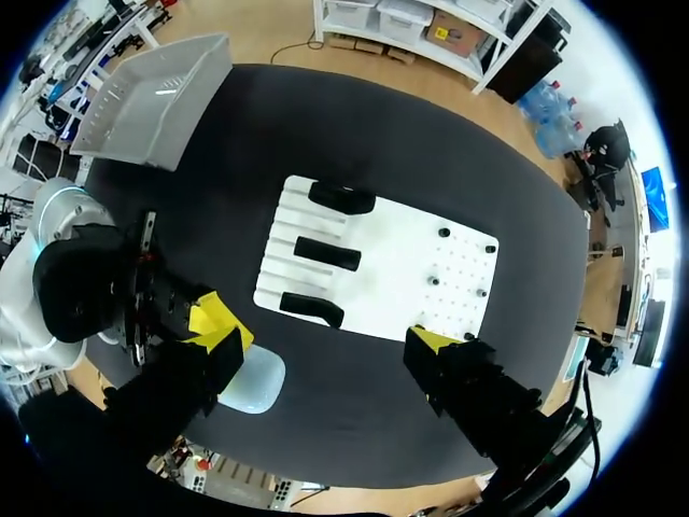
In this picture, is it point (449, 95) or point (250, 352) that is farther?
point (449, 95)

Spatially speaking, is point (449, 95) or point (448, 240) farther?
point (449, 95)

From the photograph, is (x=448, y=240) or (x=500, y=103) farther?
(x=500, y=103)

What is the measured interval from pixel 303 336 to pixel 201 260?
0.524 ft

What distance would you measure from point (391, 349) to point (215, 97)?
0.449 metres

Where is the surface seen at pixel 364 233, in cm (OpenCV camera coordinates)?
(3.7, -2.1, 25.5)

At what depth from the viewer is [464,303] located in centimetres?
25.4

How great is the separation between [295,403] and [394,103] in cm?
43.9

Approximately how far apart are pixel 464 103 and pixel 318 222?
151.1 centimetres

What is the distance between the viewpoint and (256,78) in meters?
0.270

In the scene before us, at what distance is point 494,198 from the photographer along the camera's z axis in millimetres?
266

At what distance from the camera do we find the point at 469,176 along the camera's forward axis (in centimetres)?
26.7

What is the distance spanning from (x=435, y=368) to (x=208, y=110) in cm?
40.2

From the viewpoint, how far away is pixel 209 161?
10.39 inches

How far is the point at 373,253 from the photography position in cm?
25.4

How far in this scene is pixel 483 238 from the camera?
25.8 centimetres

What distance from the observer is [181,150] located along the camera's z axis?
0.257 m

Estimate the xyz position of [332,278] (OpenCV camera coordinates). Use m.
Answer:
(0.001, 0.030, 0.252)

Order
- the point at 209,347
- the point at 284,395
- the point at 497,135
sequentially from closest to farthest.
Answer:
the point at 209,347 < the point at 284,395 < the point at 497,135

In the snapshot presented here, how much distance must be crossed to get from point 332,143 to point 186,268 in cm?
25.0

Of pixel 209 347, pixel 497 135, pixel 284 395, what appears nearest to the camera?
pixel 209 347

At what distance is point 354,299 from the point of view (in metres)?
0.252

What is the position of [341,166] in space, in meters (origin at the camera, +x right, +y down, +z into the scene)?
(0.013, -0.104, 0.265)
